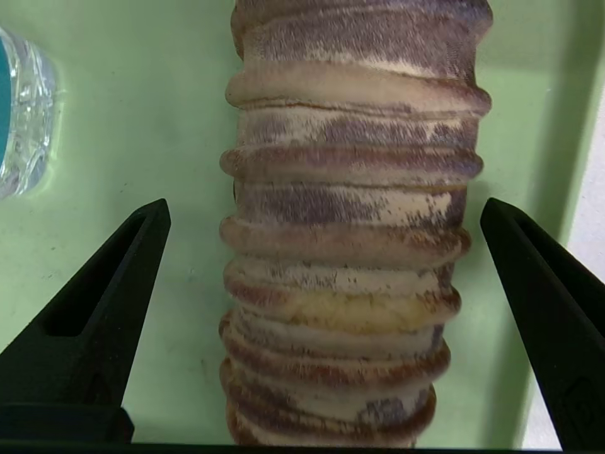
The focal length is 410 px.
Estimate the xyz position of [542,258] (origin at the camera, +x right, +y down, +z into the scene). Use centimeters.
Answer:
(5.8, 0.8, 10.0)

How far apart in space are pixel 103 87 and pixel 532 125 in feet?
0.48

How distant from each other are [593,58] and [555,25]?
1.5cm

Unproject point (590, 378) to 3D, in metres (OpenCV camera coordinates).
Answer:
(0.055, 0.029, 0.079)

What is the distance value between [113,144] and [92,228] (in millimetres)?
32

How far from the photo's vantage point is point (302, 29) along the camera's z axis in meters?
0.09

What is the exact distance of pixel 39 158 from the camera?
14.2cm

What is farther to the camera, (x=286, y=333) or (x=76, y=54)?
(x=76, y=54)

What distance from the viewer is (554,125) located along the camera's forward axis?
133 millimetres

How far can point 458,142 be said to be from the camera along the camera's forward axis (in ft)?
0.32

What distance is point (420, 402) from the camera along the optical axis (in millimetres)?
108

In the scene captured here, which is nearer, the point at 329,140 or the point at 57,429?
the point at 57,429

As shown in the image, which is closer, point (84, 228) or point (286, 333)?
point (286, 333)

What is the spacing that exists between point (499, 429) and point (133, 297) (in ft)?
0.43

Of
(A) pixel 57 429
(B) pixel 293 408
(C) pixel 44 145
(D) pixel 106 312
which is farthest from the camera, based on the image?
(C) pixel 44 145

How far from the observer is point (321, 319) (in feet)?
0.32

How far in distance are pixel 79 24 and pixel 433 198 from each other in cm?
13.5

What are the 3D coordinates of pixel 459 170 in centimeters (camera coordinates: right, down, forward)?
(3.7, -1.3, 9.8)

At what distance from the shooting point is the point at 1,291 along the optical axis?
0.511 ft

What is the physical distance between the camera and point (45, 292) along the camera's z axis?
154mm

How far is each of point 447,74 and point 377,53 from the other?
18 mm

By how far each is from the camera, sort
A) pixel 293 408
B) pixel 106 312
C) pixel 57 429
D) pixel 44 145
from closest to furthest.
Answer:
1. pixel 57 429
2. pixel 106 312
3. pixel 293 408
4. pixel 44 145

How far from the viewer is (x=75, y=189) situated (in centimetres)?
14.9
